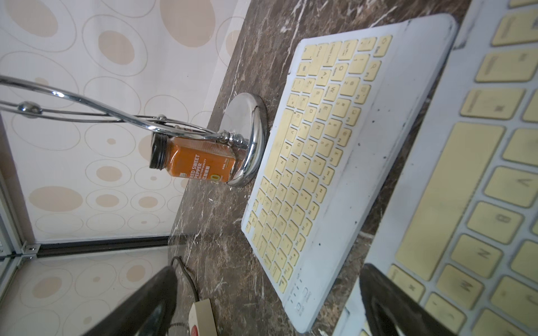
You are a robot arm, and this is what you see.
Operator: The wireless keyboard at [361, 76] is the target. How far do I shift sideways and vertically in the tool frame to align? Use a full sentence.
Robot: The in-plane displacement from the gripper axis to the wireless keyboard at [361, 76] amounts to 74 millimetres to the right and 81 millimetres up.
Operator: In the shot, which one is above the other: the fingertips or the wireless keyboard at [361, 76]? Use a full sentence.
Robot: In the shot, the wireless keyboard at [361, 76] is above the fingertips.
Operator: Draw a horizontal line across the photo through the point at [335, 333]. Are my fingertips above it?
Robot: Yes.
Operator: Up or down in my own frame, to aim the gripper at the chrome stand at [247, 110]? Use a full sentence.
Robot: In the tool frame, pointing straight at the chrome stand at [247, 110] requires the gripper to move up.
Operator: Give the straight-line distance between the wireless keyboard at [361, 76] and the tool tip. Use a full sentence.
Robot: The wireless keyboard at [361, 76] lies roughly 151 millimetres from the fingertips.
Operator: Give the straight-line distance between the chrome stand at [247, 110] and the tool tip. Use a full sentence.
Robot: The chrome stand at [247, 110] lies roughly 222 millimetres from the fingertips.
